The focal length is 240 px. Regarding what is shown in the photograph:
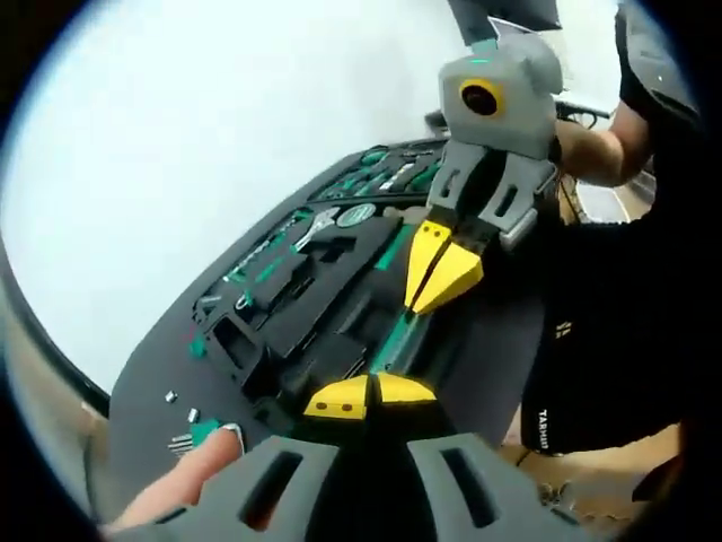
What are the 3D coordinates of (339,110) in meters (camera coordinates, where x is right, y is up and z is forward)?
(-0.104, 0.618, 0.767)

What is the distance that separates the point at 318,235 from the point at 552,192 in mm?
263

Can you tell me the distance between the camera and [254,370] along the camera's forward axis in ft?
0.536

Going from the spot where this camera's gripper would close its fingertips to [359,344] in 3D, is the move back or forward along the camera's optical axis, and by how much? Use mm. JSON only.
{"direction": "forward", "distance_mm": 29}

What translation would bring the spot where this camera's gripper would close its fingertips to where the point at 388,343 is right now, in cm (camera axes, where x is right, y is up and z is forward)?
(1.6, 0.6, 1.7)

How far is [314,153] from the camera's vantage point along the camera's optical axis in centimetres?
74.4

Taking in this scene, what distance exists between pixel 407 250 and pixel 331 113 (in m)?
0.798

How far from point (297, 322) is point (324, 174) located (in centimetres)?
60.1

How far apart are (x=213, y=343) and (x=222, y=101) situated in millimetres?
668

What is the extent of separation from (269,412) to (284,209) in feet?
1.686

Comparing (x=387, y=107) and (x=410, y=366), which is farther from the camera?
(x=387, y=107)

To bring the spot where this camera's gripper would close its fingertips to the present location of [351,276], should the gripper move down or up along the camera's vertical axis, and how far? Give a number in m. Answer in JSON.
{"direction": "up", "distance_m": 0.046}

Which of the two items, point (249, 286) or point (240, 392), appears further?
point (249, 286)

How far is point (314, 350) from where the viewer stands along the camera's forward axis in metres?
0.166

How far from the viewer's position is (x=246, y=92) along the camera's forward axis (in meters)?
0.505

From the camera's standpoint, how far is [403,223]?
0.834 ft

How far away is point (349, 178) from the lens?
0.471 metres

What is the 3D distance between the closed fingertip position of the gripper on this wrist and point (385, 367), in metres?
0.016

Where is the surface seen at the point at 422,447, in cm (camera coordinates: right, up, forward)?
(1.6, -5.0, 5.3)

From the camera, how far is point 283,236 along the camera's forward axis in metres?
0.356

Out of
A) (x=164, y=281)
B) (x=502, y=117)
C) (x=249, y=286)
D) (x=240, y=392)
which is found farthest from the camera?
(x=164, y=281)

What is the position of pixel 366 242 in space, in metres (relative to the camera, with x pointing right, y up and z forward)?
(0.000, 0.029, 0.245)

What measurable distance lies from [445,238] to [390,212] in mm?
156

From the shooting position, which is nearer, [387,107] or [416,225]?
[416,225]

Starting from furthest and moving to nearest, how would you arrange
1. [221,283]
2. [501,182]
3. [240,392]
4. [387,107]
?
[387,107] → [221,283] → [240,392] → [501,182]

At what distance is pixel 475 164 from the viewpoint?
0.138 meters

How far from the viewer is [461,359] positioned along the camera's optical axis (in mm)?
134
